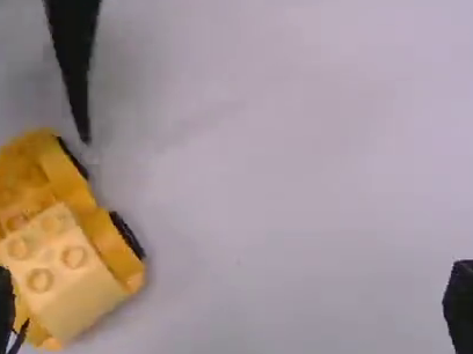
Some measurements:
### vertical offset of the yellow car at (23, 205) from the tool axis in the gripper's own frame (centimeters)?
down 5 centimeters

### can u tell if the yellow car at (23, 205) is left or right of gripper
left

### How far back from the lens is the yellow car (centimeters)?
21 centimeters

